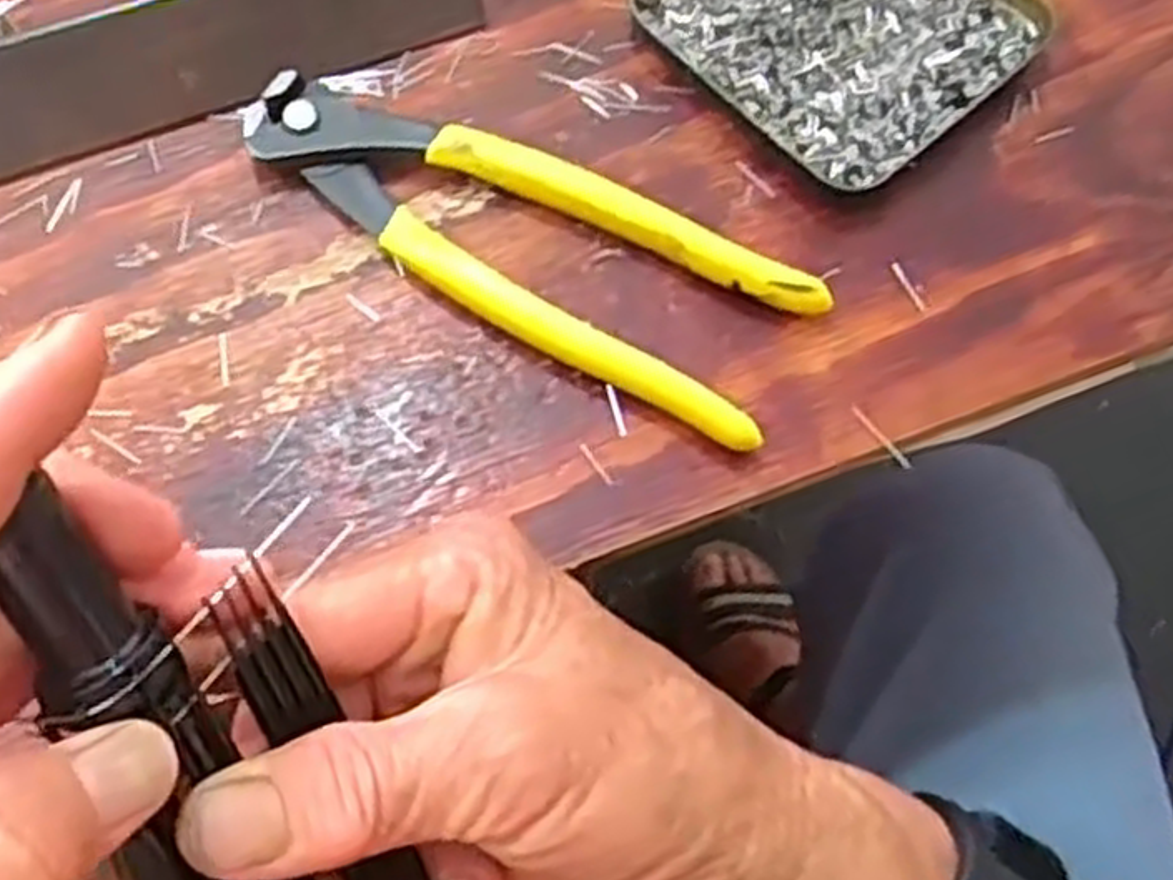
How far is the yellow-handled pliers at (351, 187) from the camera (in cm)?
34.1
